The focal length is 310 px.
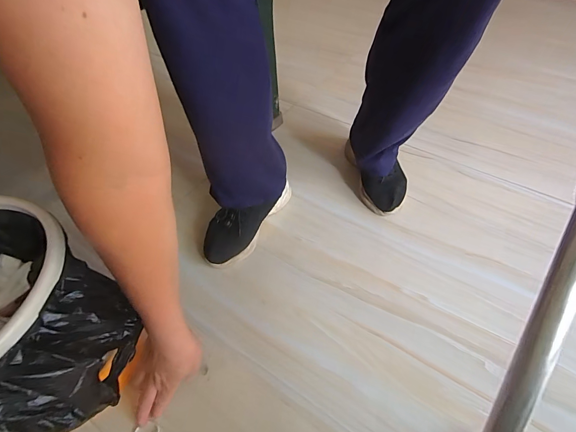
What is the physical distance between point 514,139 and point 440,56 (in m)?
0.78

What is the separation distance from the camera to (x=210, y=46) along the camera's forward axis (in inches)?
12.61

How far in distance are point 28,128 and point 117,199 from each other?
1232mm

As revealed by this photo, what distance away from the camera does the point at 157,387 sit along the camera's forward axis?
0.39m

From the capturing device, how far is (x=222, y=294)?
1.754 ft

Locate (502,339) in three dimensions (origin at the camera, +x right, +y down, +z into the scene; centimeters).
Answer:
(32.5, 18.8, 45.2)

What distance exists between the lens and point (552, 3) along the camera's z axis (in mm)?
1030

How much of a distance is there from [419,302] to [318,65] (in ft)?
4.77

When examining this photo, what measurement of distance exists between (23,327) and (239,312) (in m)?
0.30

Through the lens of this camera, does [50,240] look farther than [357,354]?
No

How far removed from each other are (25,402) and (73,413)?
0.04 meters

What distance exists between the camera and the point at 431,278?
546 mm

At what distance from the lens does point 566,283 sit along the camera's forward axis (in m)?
0.19

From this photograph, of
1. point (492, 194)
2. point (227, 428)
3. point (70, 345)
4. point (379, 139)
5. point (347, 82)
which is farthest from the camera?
point (347, 82)

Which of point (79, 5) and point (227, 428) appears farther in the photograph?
point (227, 428)

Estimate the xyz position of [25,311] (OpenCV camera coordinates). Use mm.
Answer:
(-225, 82, 263)

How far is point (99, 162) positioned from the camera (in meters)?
0.20

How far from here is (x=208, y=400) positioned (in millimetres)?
435

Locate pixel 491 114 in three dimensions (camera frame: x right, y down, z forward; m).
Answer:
(0.687, -0.338, 1.048)

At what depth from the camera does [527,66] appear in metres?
1.01

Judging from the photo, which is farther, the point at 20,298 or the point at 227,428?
the point at 227,428

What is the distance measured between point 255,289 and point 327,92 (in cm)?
130.3

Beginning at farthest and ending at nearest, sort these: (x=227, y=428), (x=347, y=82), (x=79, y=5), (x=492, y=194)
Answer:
(x=347, y=82) > (x=492, y=194) > (x=227, y=428) > (x=79, y=5)
